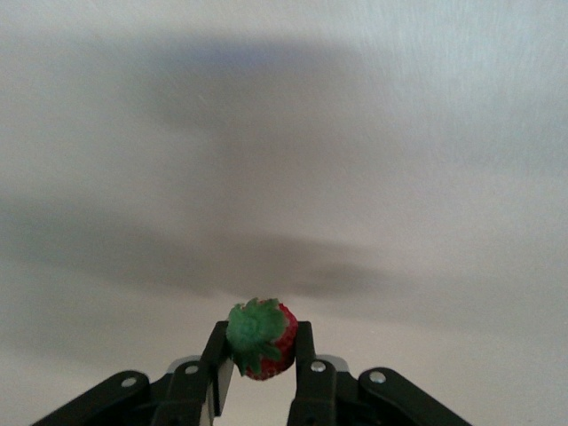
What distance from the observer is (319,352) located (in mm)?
219

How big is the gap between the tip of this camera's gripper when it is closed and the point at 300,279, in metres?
0.045

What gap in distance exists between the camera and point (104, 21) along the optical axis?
0.509 ft

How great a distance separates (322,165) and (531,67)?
9.4 cm

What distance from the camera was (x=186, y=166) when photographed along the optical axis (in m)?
0.179

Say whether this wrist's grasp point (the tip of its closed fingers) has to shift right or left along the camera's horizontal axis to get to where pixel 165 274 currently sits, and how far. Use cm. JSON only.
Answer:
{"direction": "left", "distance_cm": 6.3}

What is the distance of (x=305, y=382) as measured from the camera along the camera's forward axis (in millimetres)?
107

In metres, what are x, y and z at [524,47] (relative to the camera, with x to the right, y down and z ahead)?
(0.095, -0.067, 0.136)

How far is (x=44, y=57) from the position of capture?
166mm

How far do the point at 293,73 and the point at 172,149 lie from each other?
72mm

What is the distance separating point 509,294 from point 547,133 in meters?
0.086

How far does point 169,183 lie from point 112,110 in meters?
0.045

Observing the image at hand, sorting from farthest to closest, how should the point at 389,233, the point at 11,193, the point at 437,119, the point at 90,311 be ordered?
the point at 90,311, the point at 11,193, the point at 389,233, the point at 437,119

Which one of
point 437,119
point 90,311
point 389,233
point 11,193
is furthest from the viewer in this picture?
point 90,311

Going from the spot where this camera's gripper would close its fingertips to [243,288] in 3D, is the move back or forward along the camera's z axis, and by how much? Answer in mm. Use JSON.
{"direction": "forward", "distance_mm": 43}

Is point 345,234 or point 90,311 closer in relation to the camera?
point 345,234

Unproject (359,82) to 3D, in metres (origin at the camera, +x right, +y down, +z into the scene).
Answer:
(0.032, -0.058, 0.150)

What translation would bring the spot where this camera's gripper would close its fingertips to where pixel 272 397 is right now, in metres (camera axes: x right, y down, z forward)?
(0.001, 0.070, 0.079)

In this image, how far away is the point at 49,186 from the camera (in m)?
0.196

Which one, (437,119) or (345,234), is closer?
(437,119)

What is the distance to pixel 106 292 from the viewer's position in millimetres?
224

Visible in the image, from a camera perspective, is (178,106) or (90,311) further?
(90,311)

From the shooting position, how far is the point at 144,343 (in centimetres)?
23.8

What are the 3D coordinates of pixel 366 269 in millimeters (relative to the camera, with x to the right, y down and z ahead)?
(44, 30, 189)

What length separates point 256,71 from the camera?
0.507ft

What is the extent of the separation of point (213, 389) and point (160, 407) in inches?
1.32

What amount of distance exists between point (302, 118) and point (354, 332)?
13.1cm
